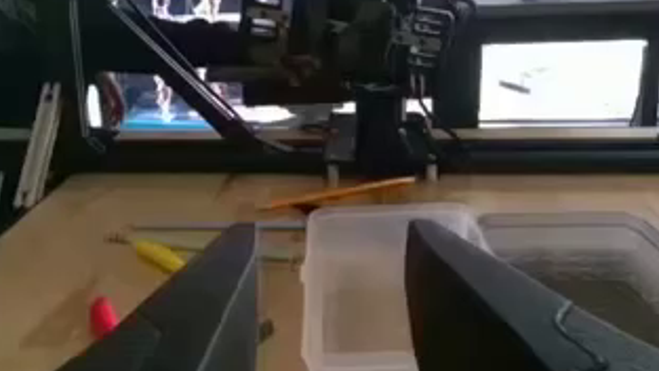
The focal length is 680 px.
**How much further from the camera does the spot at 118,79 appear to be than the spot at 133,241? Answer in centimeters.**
26.5 cm

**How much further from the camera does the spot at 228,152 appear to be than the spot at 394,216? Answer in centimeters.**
20.7 cm

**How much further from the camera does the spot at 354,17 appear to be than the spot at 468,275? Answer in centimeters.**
49.3 cm

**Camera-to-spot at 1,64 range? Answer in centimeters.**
92.1 cm

